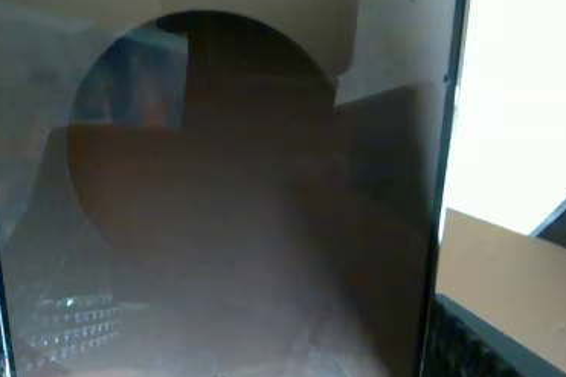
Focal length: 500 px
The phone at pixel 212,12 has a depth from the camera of 7.8 centimetres.
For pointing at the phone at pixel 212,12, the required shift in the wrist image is up.
